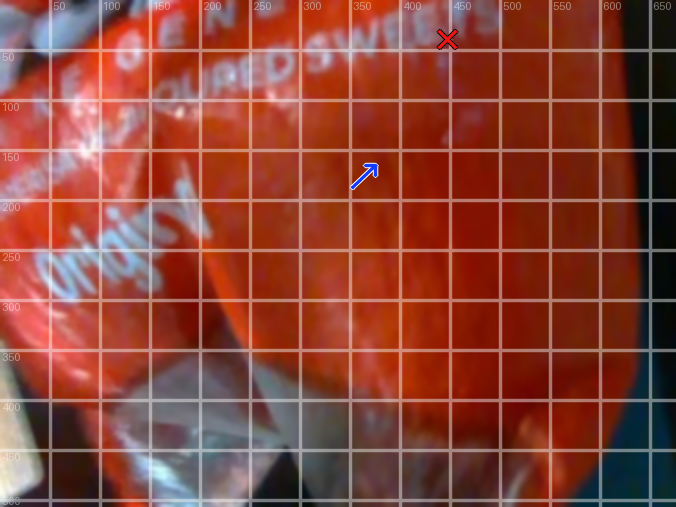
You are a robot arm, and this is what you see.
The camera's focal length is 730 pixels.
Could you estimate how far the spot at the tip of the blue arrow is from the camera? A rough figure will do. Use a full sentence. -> The spot at the tip of the blue arrow has a depth from the camera of 7 centimetres.
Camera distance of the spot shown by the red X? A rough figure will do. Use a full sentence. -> The distance between the camera and the spot shown by the red X comes out to 7 centimetres.
